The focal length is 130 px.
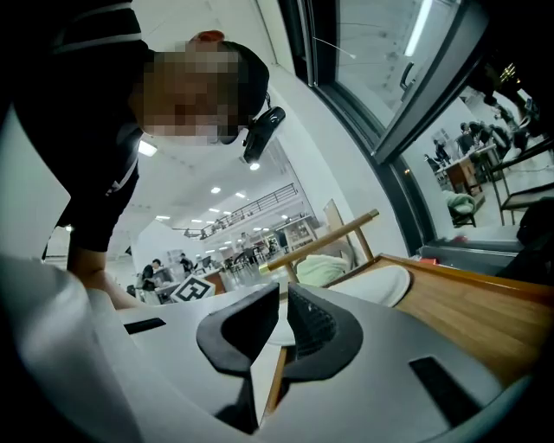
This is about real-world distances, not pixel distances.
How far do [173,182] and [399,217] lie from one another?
11.772 ft

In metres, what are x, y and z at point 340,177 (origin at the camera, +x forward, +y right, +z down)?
(0.709, 0.351, -0.255)

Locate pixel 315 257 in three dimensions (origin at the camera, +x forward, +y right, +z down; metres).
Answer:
(1.057, 0.291, 0.304)

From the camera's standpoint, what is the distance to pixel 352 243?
0.957 meters

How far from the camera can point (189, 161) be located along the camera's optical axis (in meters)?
2.158

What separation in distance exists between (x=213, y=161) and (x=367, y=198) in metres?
2.656

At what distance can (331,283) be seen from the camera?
0.331m

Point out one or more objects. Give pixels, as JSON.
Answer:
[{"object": "table", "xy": [467, 311]}]

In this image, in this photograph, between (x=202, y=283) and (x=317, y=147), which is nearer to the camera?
(x=202, y=283)

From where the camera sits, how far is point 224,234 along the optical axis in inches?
151.76

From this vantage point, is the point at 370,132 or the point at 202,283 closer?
the point at 202,283

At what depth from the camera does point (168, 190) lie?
248.0 cm

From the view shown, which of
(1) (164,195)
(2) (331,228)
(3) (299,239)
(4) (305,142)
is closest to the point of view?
(4) (305,142)

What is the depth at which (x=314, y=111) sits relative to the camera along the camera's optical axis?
0.770 m

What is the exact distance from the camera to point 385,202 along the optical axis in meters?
0.637

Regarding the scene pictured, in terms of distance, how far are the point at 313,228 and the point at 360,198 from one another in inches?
53.33

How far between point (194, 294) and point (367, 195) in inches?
33.70

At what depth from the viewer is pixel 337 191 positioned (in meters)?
0.792
